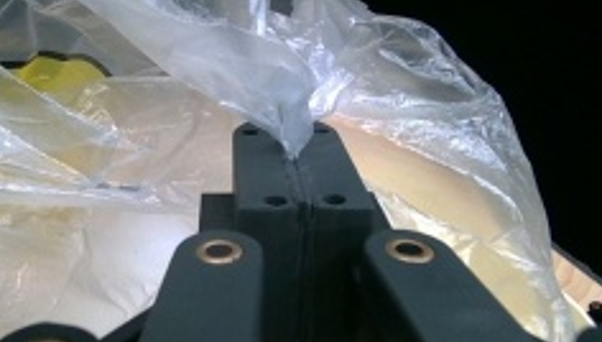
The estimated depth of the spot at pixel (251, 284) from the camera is 0.067 metres.
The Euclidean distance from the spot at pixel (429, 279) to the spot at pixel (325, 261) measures 0.018 metres.
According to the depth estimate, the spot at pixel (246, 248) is 0.074 metres from the camera.
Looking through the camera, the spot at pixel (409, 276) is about 0.071 metres away.
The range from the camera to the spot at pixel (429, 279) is 0.071 metres.
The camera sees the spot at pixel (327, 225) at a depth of 0.084 metres.
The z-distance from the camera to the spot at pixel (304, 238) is 0.085 metres.
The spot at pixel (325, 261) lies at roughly 0.085 metres from the camera.
